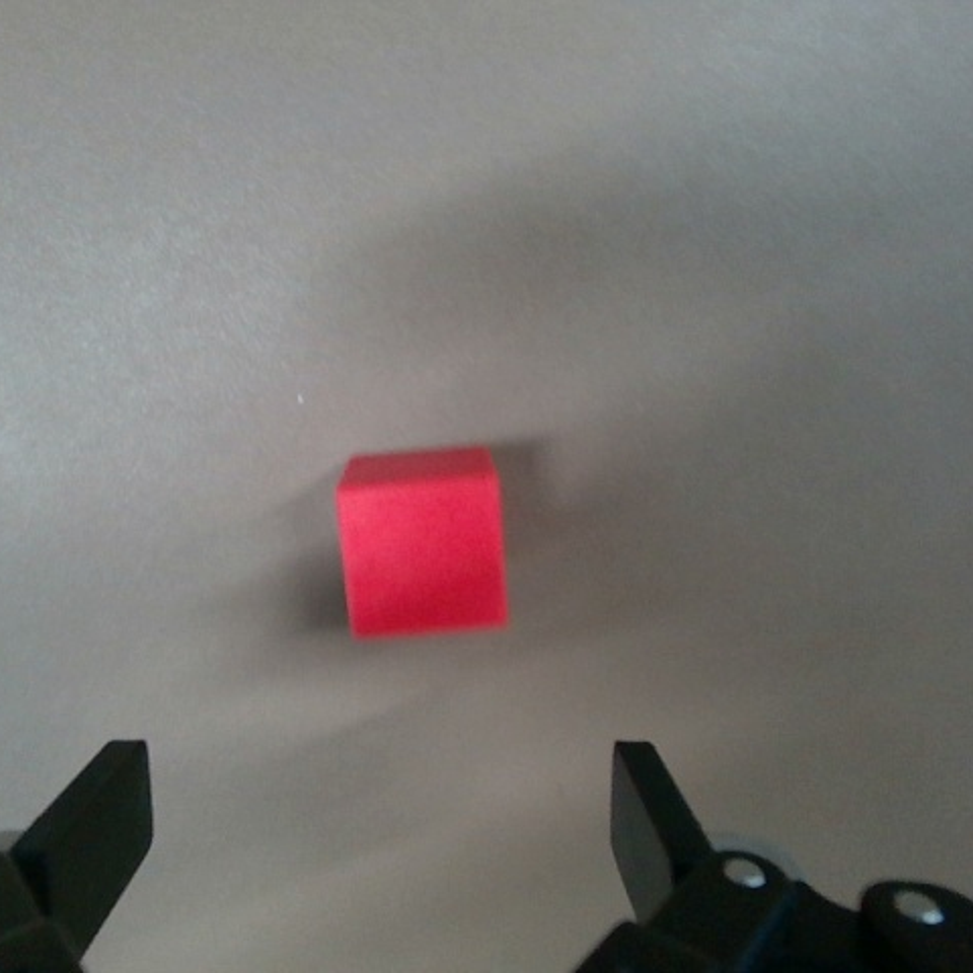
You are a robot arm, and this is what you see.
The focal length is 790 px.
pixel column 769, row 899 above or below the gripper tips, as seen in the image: below
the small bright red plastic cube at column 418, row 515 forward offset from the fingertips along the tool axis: 0.7 centimetres
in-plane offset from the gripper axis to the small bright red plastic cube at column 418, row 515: right 0.8 centimetres; up 5.8 centimetres
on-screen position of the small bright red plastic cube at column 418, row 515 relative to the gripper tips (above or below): above
